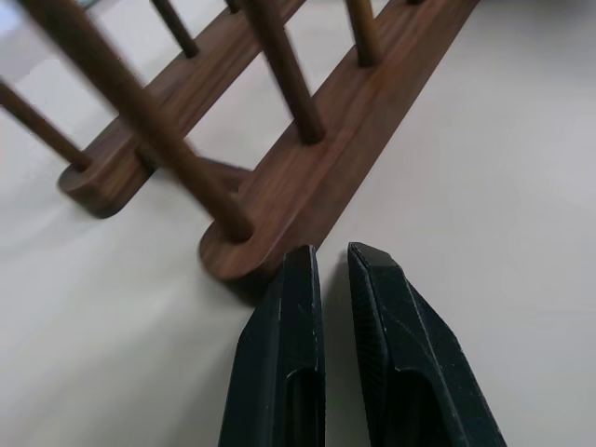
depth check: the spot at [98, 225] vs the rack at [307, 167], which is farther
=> the spot at [98, 225]
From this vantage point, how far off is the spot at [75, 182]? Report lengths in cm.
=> approx. 15.1 centimetres
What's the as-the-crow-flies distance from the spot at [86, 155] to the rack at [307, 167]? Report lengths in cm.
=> approx. 10.4 centimetres
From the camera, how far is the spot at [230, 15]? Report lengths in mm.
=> approx. 195 millimetres
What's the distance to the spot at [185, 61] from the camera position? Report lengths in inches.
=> approx. 7.2 inches
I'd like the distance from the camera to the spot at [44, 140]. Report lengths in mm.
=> approx. 141 millimetres
